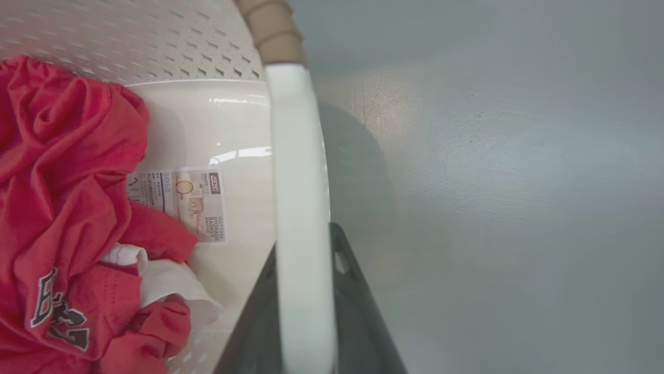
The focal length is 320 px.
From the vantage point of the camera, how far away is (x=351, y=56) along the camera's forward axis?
21.4 centimetres

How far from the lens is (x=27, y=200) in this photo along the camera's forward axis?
15.5 centimetres

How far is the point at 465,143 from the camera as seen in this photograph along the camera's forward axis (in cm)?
20.2

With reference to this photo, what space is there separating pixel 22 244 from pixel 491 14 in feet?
0.922

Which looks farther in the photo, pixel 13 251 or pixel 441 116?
pixel 441 116

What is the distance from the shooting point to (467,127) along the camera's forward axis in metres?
0.202

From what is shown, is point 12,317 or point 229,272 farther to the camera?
point 229,272

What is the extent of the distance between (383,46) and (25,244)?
0.740ft

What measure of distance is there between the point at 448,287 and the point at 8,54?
0.945ft

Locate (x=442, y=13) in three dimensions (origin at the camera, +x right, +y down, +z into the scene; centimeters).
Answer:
(6.5, -10.2, 20.3)

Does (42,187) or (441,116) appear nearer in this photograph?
(42,187)

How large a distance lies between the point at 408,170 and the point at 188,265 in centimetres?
16.5

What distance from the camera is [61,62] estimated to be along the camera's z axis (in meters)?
0.180

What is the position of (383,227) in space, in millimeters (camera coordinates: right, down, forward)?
(35, 27, 215)

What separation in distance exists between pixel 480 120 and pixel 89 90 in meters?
0.219

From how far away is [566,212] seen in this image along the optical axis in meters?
0.190

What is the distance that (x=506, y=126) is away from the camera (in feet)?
0.647

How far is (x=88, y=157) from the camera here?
0.560 ft

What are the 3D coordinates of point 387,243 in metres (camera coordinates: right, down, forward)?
(0.037, 0.038, 0.215)

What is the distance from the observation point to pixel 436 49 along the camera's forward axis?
0.204 m

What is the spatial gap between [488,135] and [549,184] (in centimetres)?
4.5
